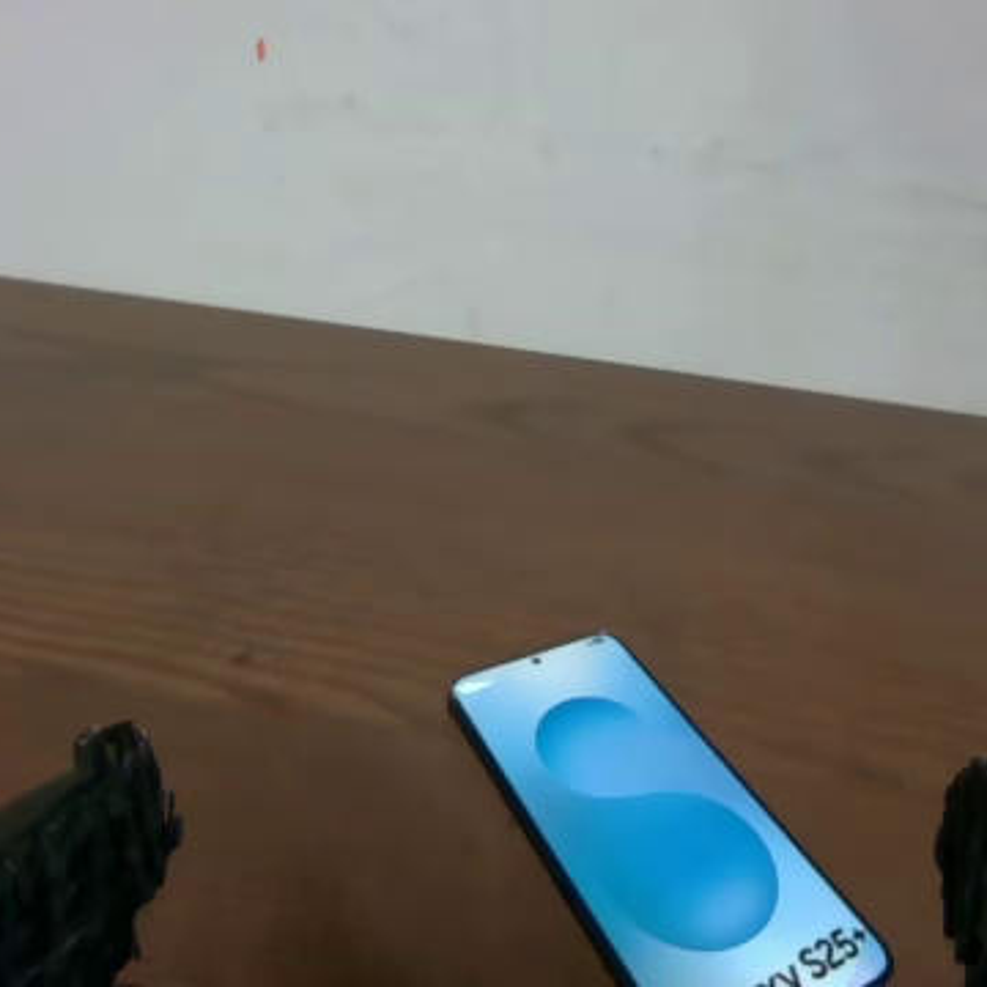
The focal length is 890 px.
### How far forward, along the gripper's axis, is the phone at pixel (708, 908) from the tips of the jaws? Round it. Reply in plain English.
Moving straight along its axis, the tool tip reaches the level of the phone after 4 inches.

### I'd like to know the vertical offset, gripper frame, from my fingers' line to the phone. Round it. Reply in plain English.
Viewed through the wrist-mounted camera, the phone is displaced vertically from the gripper's boresight by 6 inches down.

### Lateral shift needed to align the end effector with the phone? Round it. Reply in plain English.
With respect to the gripper tips, the lateral displacement of the phone is 2 inches to the right.

